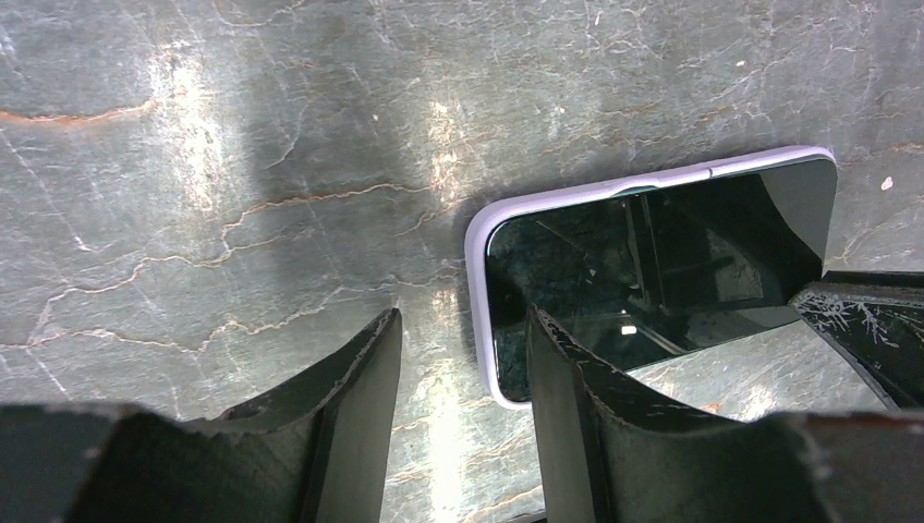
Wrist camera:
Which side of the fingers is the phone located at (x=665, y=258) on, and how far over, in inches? 2.9 in to the right
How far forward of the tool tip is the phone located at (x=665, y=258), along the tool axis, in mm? about 28 mm
